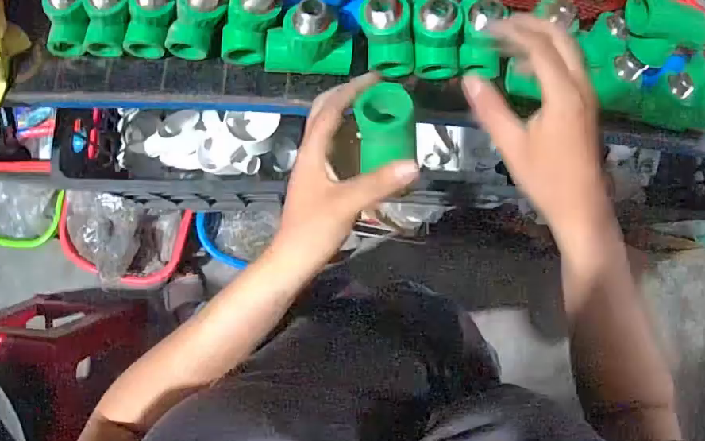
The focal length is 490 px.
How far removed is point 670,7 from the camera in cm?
28.1

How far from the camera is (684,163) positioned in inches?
30.11

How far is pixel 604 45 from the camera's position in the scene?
361mm

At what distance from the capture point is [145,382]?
12.32 inches

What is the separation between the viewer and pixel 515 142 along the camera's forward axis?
261mm

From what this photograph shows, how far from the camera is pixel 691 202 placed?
833 mm

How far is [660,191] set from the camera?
82.5cm

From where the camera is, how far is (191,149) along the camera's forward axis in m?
0.599

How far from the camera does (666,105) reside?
37.3 cm

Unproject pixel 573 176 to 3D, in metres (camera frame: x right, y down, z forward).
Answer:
(0.127, -0.024, 0.259)

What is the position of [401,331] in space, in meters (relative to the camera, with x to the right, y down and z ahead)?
(0.038, 0.087, 0.374)

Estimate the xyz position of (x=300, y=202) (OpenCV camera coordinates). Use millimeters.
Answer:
(-32, -11, 300)
